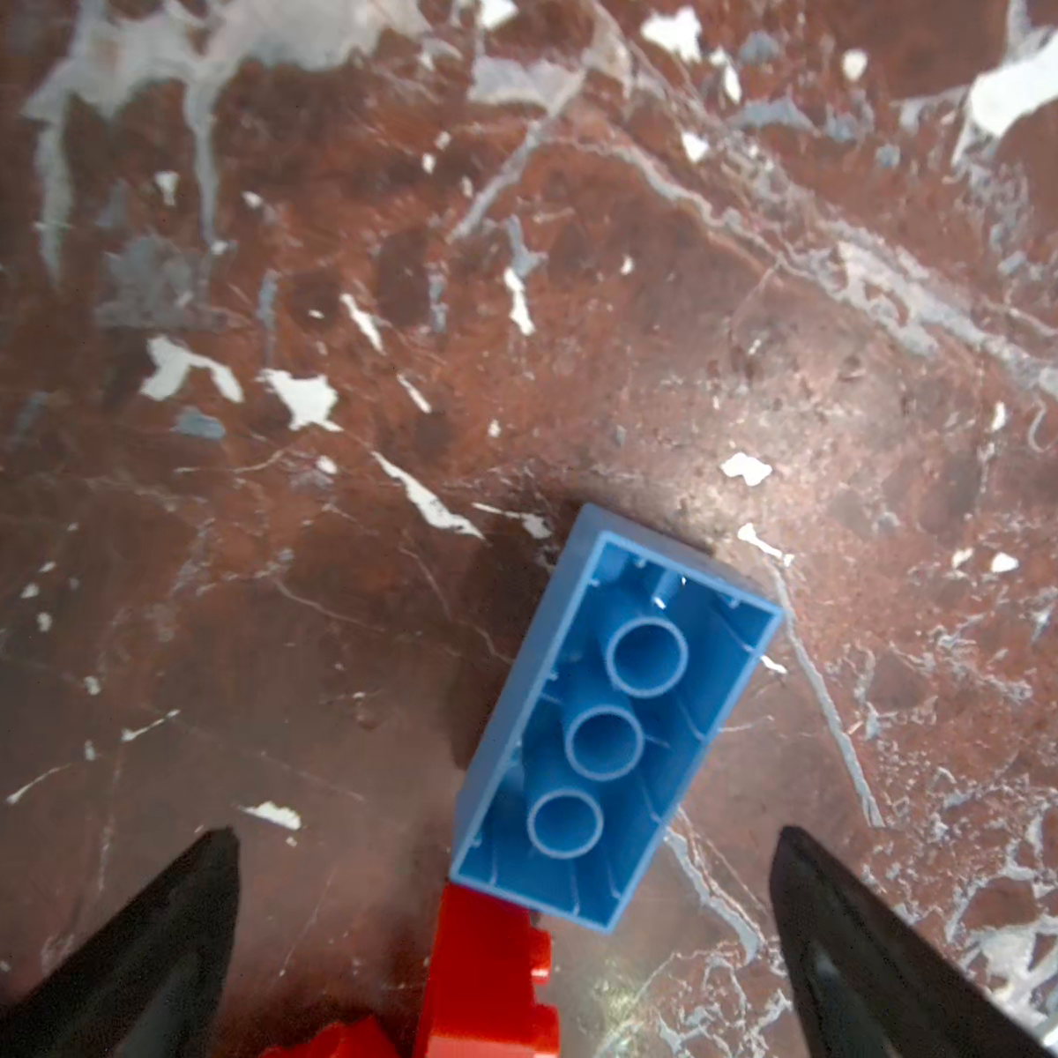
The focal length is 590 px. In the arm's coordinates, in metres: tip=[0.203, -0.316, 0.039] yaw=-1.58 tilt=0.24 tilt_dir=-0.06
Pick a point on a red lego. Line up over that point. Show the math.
Red lego: at (487, 979)
Going straight down, the gripper lands at: (498, 803)
Offset right in the picture ≈ -0.002 m
Offset up in the picture ≈ -0.033 m
Picture right, in the arm's axes = (cos(yaw), sin(yaw)) = (cos(-1.58), sin(-1.58)) = (-0.009, -1.000)
Picture up, in the arm's axes = (-sin(yaw), cos(yaw)) = (1.000, -0.009)
Move = offset right × picture right + offset up × picture up = -0.002 × (-0.009, -1.000) + (-0.033) × (1.000, -0.009) = (-0.033, 0.002) m
New position = tip + move = (0.203, -0.316) + (-0.033, 0.002) = (0.170, -0.314) m
Distance to move = √((-0.033)² + 0.002²) = 0.033 m
Already lined up (within 0.02 m)? 0.033 ≥ 0.02, so no
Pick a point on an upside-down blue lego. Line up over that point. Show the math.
Upside-down blue lego: at (614, 724)
Going straight down, the gripper lands at: (498, 803)
Offset right in the picture ≈ 0.021 m
Offset up in the picture ≈ 0.016 m
Picture right, in the arm's axes = (cos(yaw), sin(yaw)) = (cos(-1.58), sin(-1.58)) = (-0.009, -1.000)
Picture up, in the arm's axes = (-sin(yaw), cos(yaw)) = (1.000, -0.009)
Move = offset right × picture right + offset up × picture up = 0.021 × (-0.009, -1.000) + 0.016 × (1.000, -0.009) = (0.016, -0.021) m
New position = tip + move = (0.203, -0.316) + (0.016, -0.021) = (0.219, -0.337) m
Distance to move = √(0.016² + (-0.021)²) = 0.026 m
Already lined up (within 0.02 m)? 0.026 ≥ 0.02, so no
